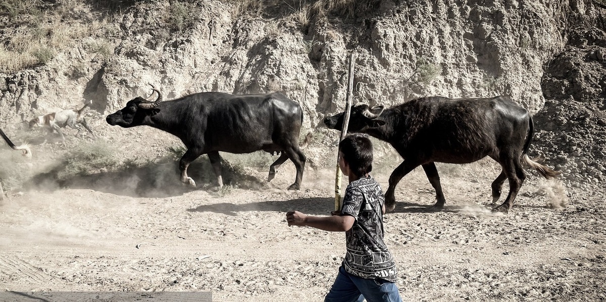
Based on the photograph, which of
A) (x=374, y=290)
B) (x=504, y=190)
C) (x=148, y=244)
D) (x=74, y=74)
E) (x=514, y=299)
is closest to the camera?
(x=374, y=290)

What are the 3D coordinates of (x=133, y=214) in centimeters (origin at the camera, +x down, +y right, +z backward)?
(113, -299, -866)

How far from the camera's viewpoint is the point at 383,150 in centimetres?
1242

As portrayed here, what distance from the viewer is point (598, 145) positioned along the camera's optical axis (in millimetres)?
11320

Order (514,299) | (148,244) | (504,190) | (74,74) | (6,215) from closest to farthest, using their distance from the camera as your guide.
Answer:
1. (514,299)
2. (148,244)
3. (6,215)
4. (504,190)
5. (74,74)

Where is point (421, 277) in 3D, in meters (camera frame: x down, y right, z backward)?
(1.48, 1.39, -5.76)

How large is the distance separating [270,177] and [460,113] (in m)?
4.10

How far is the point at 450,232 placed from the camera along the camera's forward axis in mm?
7559

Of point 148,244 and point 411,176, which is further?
point 411,176

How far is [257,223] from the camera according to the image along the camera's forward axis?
816 centimetres

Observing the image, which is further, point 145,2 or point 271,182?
point 145,2

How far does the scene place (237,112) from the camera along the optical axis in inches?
389

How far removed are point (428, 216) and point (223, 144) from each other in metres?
4.26

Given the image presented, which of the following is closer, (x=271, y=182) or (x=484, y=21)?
(x=271, y=182)

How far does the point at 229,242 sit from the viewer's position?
7.25m

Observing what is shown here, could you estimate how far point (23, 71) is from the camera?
13.2 metres

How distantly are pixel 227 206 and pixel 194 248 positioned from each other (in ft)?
7.33

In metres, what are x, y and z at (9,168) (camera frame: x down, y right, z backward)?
(0.37, -6.21, -10.41)

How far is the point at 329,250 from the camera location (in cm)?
679

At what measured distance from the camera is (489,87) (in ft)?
44.1

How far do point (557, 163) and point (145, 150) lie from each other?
9747 mm

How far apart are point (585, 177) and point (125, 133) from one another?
35.8ft

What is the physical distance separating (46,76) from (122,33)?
8.46ft
